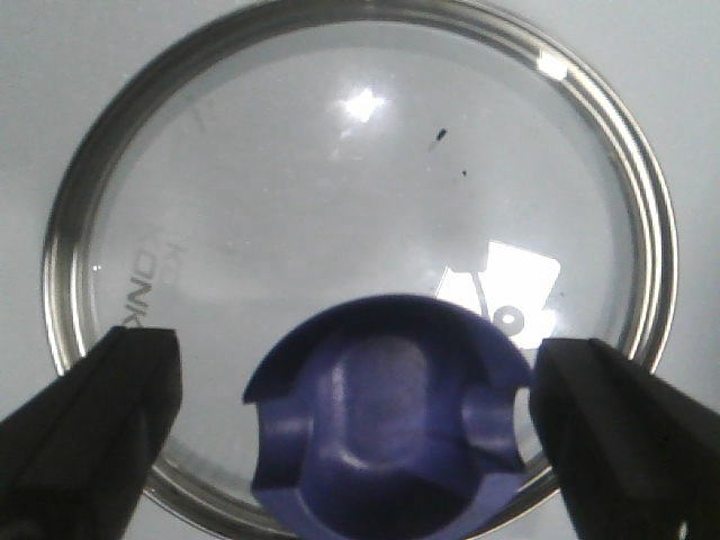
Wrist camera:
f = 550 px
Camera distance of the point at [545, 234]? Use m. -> 0.162 m
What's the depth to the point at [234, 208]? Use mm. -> 154 mm
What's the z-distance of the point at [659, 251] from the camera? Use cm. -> 16.3 cm
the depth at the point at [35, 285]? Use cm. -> 15.8 cm
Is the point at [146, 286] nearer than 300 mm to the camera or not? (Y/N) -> Y
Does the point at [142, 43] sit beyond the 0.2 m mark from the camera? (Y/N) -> N
